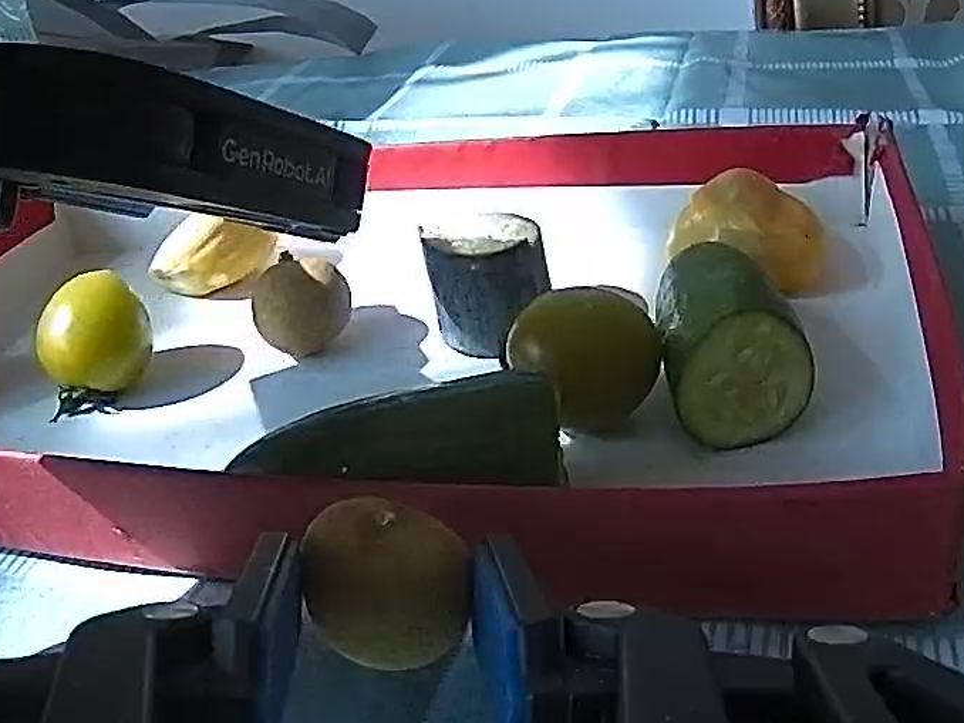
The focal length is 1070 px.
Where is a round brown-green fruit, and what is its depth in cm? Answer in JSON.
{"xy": [595, 343], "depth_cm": 24.1}
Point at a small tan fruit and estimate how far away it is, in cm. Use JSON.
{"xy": [303, 305], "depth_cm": 30.2}
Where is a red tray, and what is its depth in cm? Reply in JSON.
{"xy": [768, 550], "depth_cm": 17.7}
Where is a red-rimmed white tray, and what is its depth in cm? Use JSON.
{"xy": [839, 517], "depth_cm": 17.0}
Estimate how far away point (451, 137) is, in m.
0.487
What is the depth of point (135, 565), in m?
0.233
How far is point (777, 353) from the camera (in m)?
0.229
